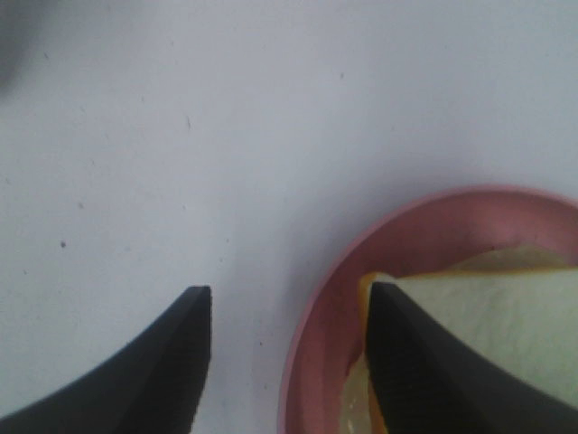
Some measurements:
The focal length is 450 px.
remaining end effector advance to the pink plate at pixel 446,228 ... 9.0 cm
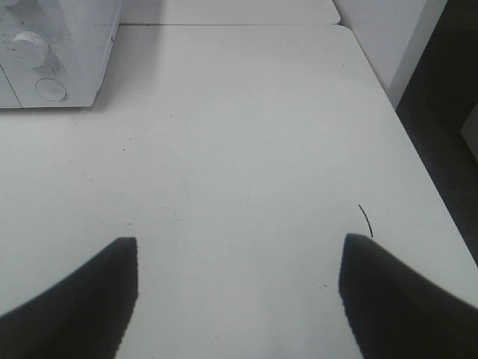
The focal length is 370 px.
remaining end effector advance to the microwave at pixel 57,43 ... 35.6 cm
